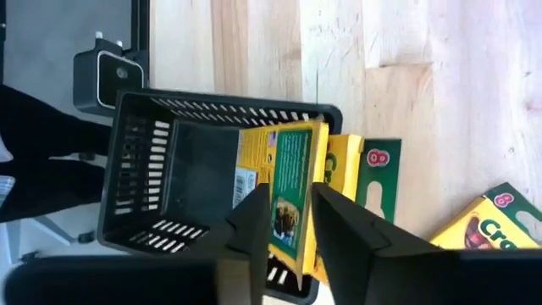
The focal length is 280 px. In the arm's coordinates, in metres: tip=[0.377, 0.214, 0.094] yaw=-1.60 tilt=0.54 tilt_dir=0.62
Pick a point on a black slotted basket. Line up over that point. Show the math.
Black slotted basket: pixel (170, 170)
Going straight down, the gripper lands at: (309, 195)
Error right in the image ≈ -0.135 m
Error up in the image ≈ 0.011 m
Image right, in the arm's axes = (cos(yaw), sin(yaw)) = (cos(-1.60), sin(-1.60)) = (-0.029, -1.000)
Image up, in the arm's axes = (-sin(yaw), cos(yaw)) = (1.000, -0.029)
Move = error right × image right + error up × image up = -0.135 × (-0.029, -1.000) + 0.011 × (1.000, -0.029) = (0.015, 0.135) m
Goal = tip + move = (0.377, 0.214) + (0.015, 0.135) = (0.392, 0.349) m
Length of the move = √(0.015² + 0.135²) = 0.136 m
Already lined up (within 0.02 m)? 0.136 ≥ 0.02, so no
